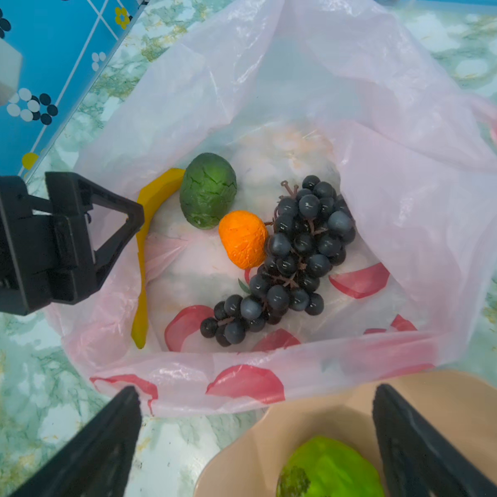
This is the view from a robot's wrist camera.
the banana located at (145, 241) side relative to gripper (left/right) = left
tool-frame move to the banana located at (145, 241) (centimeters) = 12.1 left / 5.2 down / 22.2 forward
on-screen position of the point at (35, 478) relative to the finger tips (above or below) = below
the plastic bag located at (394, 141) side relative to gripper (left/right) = right
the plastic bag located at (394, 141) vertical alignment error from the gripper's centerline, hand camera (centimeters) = 6.1 up
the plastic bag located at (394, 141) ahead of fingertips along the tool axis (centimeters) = 13.3
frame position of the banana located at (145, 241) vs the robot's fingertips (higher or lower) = higher
